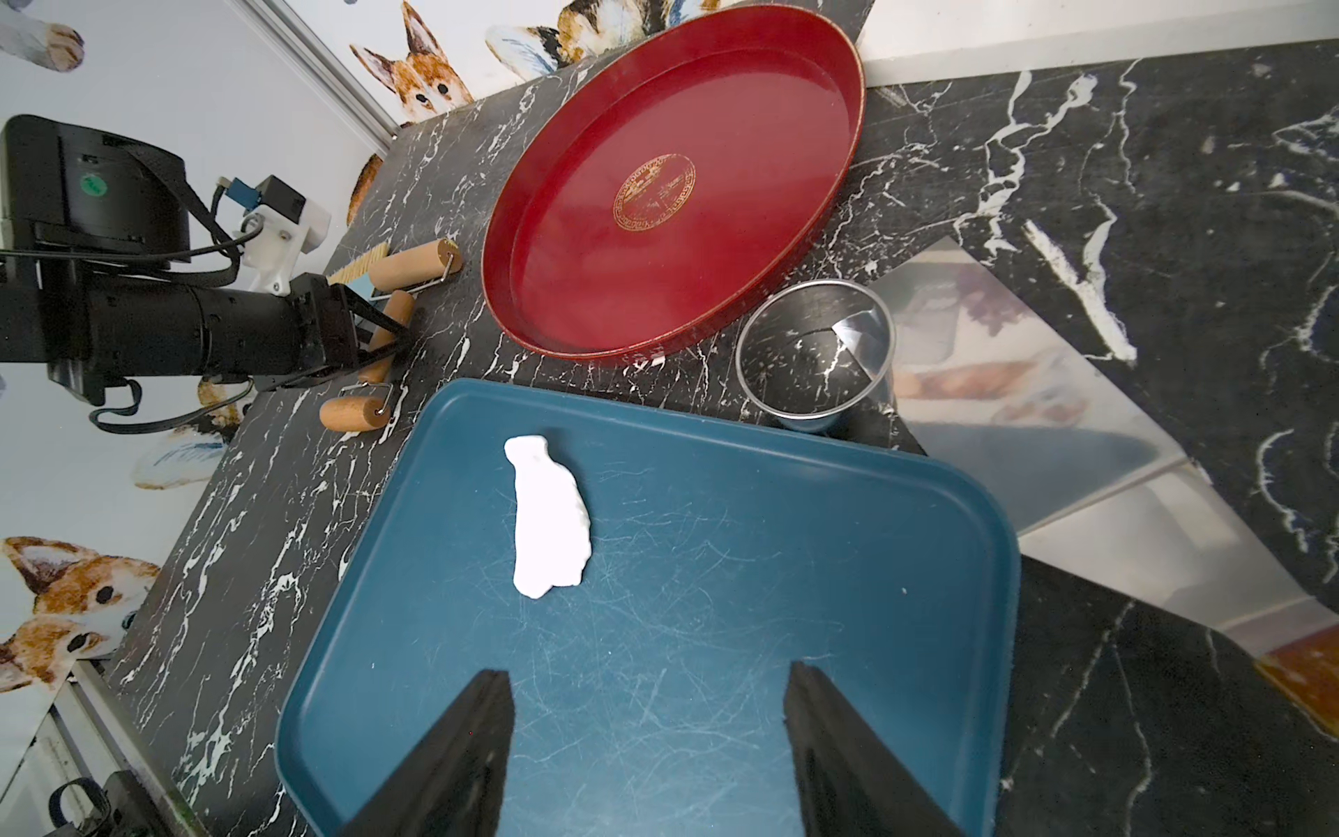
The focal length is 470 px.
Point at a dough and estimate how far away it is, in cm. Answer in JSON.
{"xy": [551, 510], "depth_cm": 27.6}
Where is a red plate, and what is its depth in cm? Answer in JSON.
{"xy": [667, 199], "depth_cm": 35.8}
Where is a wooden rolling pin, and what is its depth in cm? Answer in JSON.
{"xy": [351, 413], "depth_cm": 40.9}
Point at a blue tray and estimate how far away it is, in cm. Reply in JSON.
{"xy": [778, 545], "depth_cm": 22.2}
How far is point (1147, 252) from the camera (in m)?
0.203
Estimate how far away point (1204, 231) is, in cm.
19.7
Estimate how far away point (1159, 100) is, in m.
0.225
